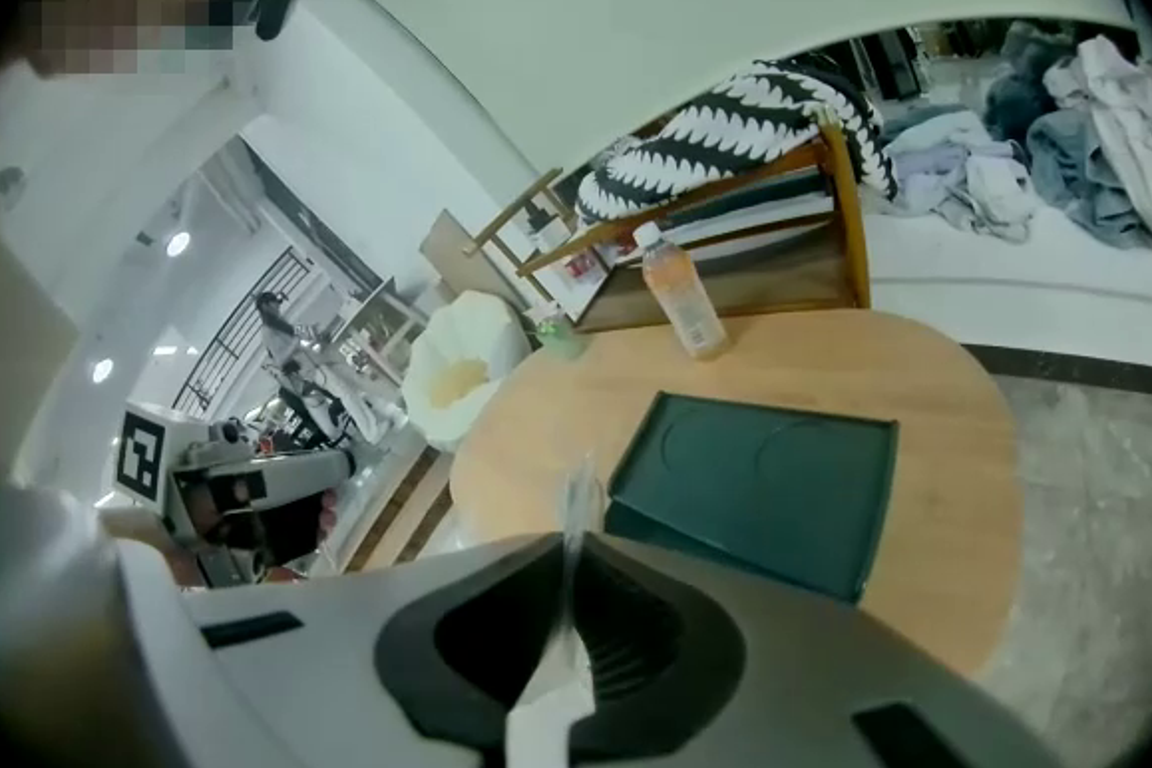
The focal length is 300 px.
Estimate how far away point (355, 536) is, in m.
1.581
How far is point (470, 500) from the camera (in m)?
0.615
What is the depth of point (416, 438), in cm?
180.4
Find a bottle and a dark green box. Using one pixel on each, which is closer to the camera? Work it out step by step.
Bottle: pixel (679, 293), depth ≈ 36.9 cm
Dark green box: pixel (759, 480), depth ≈ 23.8 cm
Comparison: 23.8 < 36.9
Answer: dark green box
